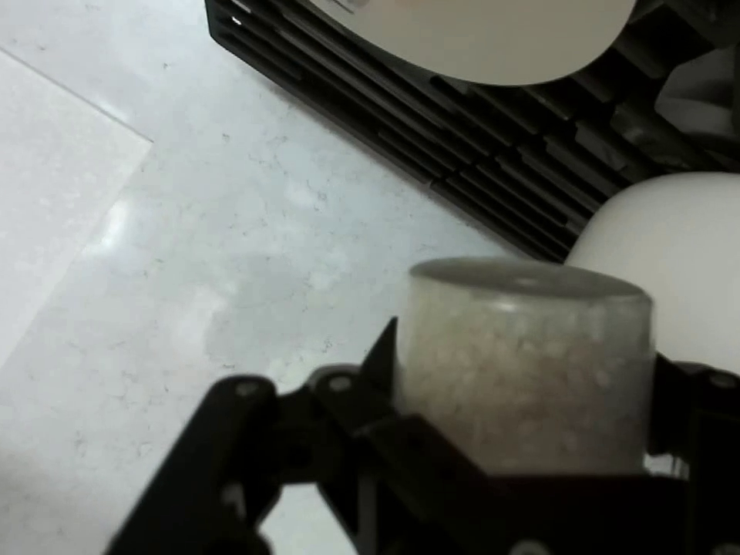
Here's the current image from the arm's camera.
Operator: Which one is deeper in the image, point (1,408) or point (485,60)? Format: JSON
Robot: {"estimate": "point (1,408)"}
Operator: Tell me how far into the scene point (315,163) sits, measured from the camera. [cm] Round it. Format: JSON
Robot: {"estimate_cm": 59}
Operator: From where this photo was taken, how far away is point (86,216) (cm)? Round it. Format: JSON
Robot: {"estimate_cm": 56}
Operator: How do point (49,400) and point (417,393) compare, which is closer to the camera? Format: JSON
Robot: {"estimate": "point (417,393)"}
Operator: I'd like the distance from the camera to point (584,358). [cm] Round it. Format: JSON
Robot: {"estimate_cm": 12}
